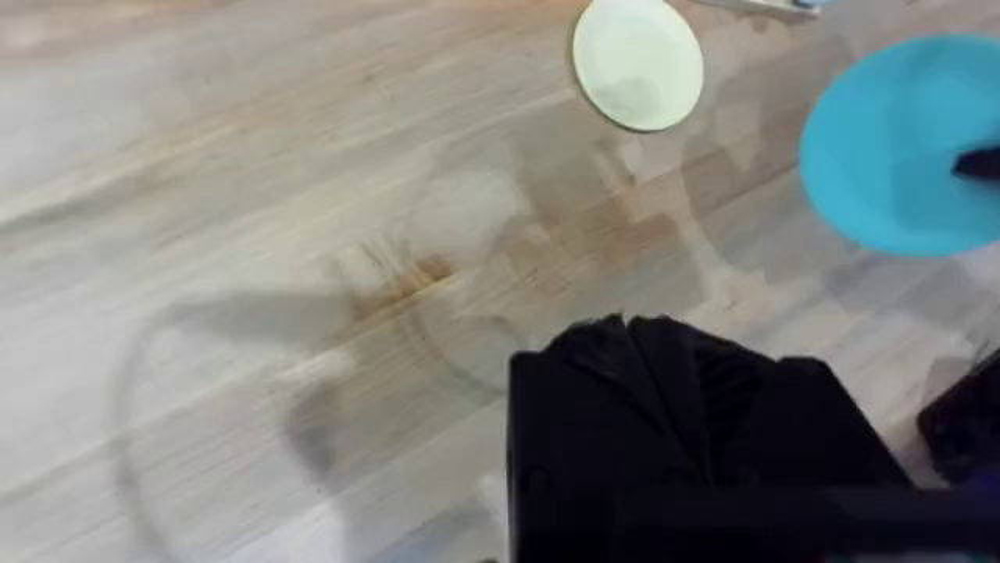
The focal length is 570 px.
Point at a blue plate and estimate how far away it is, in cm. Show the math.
Position in the image: (908, 110)
Edges: (900, 44), (900, 254)
Apparent span = 254 − 44 = 210 px
Real span ≈ 11.1 cm
Depth = focal length × real span / apparent span = 570 × 11.1 / 210 = 30.1 cm
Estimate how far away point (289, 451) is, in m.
0.35
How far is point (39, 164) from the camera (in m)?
0.33
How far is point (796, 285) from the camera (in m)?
0.48
